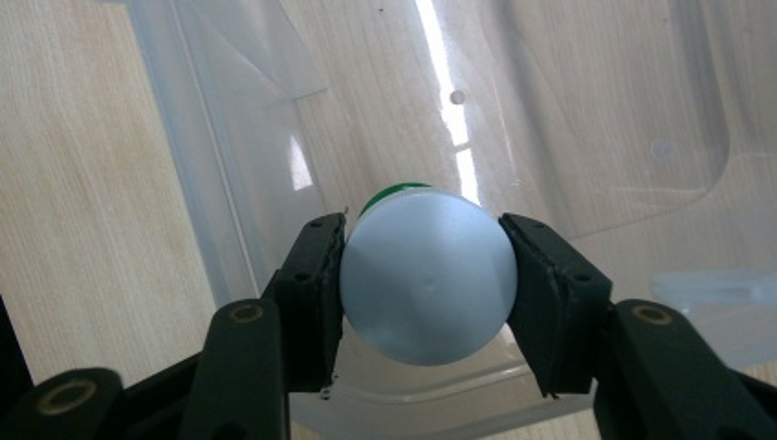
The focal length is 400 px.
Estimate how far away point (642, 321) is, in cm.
6.5
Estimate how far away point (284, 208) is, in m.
0.174
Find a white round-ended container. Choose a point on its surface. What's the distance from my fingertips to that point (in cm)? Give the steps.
Where the fingertips would meet: at (419, 242), depth: about 11.2 cm
White round-ended container: at (426, 286), depth: about 8.5 cm
Forward = object depth - fingertip depth = 8.5 - 11.2 = -2.7 cm
Right of the fingertips: about -0.1 cm
Down from the fingertips: about 0.8 cm
Straight-line distance = sqrt(forward^2 + right^2 + down^2) = sqrt((-2.7)^2 + (-0.1)^2 + 0.8^2) = 2.8 cm
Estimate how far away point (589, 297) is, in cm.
6.9
